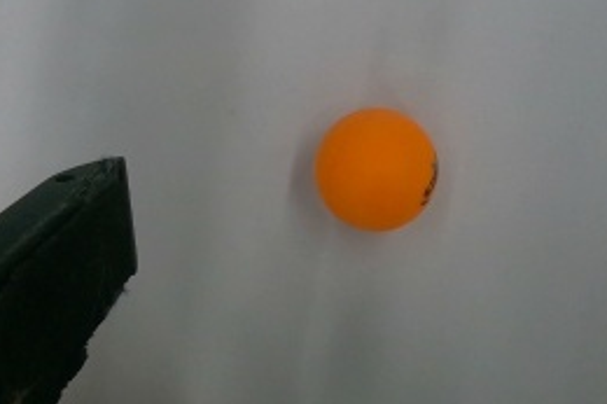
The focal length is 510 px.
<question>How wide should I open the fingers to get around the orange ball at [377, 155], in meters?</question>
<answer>approx. 0.037 m</answer>
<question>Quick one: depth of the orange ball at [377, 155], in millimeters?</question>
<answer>approx. 154 mm</answer>
